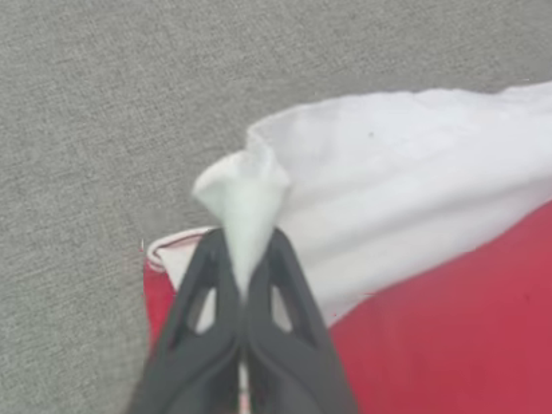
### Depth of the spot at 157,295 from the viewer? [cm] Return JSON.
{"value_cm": 23.0}

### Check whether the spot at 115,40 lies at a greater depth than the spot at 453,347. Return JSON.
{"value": true}

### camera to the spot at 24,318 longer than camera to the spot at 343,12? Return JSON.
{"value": false}

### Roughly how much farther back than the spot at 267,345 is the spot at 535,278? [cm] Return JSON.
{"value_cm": 16.9}

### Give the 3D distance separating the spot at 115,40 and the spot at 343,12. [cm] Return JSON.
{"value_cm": 10.8}

